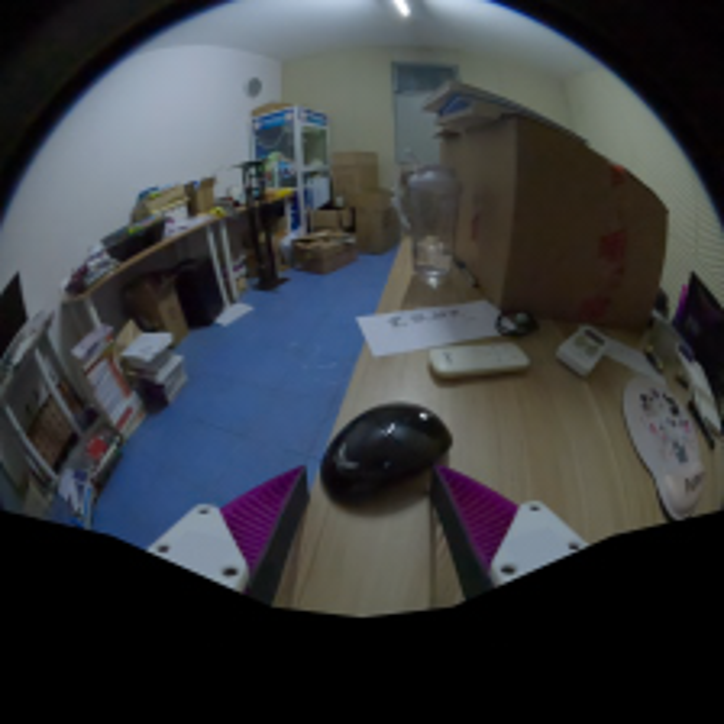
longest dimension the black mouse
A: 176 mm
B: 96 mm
B
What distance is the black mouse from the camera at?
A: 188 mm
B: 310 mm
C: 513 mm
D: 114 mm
A
